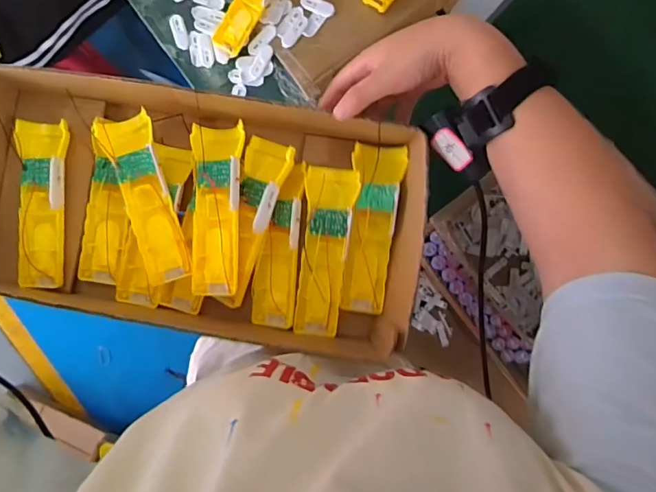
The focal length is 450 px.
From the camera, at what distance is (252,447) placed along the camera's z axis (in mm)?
255

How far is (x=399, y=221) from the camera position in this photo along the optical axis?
16.88 inches

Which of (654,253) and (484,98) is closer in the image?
(654,253)

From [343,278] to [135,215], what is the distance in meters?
0.207

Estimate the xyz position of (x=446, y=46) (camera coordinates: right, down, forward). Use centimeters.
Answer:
(8.9, -15.3, 35.4)

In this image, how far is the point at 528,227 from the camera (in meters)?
0.353

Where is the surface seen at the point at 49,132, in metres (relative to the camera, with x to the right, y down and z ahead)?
(-0.278, -0.114, 0.423)

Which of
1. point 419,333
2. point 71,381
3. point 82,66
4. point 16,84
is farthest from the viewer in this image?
point 71,381

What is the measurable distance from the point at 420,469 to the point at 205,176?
0.290 m

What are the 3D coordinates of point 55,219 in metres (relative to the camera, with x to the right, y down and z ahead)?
(-0.262, -0.026, 0.409)

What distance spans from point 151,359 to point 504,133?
4.379 ft

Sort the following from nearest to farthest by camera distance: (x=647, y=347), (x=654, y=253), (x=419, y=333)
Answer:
(x=647, y=347), (x=654, y=253), (x=419, y=333)

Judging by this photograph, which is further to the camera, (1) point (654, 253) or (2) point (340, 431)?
(1) point (654, 253)

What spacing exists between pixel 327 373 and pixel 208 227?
6.76 inches

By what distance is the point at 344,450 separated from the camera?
0.256 metres

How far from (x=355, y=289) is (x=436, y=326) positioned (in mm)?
253

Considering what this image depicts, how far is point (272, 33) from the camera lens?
627 millimetres

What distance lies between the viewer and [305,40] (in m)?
0.633

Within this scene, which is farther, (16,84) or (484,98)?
(16,84)

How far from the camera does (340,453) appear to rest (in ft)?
0.833

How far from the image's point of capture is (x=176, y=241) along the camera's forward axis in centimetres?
41.4

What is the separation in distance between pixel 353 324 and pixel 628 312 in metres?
0.244

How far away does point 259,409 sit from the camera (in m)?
0.282
